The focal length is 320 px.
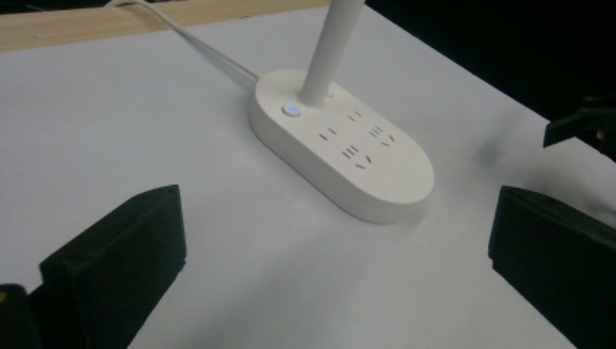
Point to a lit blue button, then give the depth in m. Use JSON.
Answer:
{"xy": [291, 111], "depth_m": 0.263}

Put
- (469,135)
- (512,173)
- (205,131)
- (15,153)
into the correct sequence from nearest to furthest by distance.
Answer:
(15,153) < (205,131) < (512,173) < (469,135)

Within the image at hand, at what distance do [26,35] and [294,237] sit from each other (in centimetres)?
32.3

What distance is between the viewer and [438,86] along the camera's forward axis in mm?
457

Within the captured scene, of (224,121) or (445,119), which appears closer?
(224,121)

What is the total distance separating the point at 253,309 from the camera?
0.612 ft

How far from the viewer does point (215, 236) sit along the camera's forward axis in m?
0.209

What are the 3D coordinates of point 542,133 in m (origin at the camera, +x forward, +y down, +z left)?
(0.462, -0.062, -0.346)

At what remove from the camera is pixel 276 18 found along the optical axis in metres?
0.446

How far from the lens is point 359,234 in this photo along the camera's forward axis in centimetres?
24.4

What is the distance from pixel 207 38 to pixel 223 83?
8.5cm

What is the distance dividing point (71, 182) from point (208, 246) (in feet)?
0.323

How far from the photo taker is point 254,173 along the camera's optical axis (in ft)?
0.826

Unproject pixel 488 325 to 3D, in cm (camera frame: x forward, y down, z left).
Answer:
(22.7, 10.9, -13.1)

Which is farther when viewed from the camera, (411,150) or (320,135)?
(411,150)

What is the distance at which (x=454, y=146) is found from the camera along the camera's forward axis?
36.8cm

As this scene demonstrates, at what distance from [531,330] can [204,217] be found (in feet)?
0.835

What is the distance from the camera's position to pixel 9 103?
0.227 metres
